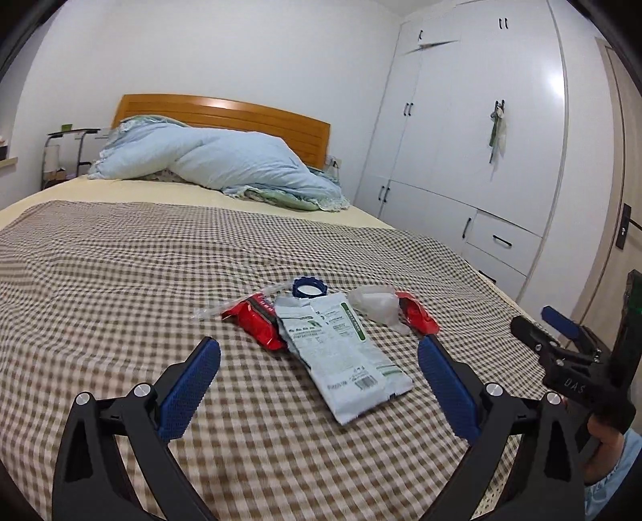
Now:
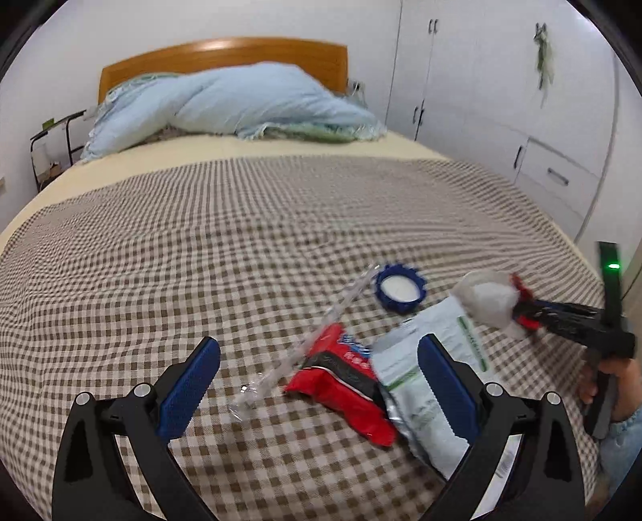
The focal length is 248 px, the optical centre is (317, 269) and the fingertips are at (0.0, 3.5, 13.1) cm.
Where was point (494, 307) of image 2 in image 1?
[377, 306]
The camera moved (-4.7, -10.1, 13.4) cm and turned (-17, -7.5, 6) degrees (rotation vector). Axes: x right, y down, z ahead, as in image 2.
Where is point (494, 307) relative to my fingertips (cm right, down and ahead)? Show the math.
Same point in image 1: (377, 306)
Lens distortion: too large to triangulate
Estimated depth ≈ 20.5 cm
Right of the camera ≈ 18.3 cm
Down from the camera ≈ 3.9 cm
From the fingertips = (right, down, depth) − fingertips = (18.3, 3.9, 20.5) − (0.0, 3.5, 13.1) = (18.3, 0.4, 7.4) cm
Between the fingers? no
